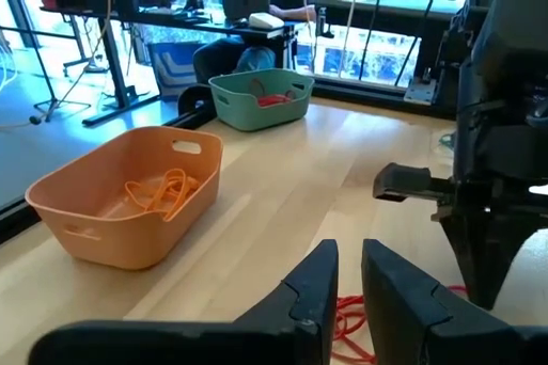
**Quick one: is the gripper right or left of the orange plastic tub at <110, 234> in the frame?**
right

**left or right: which way does the orange plastic tub at <110, 234> go to reach the teal basket at <238, 110>?**
right

**Toward the orange plastic tub at <110, 234> in the image: is the teal basket at <238, 110> moved up or down?**
down

**So to get the teal basket at <238, 110> to the orange plastic tub at <110, 234>, are we moving it closer to the camera or farther from the camera?**
closer

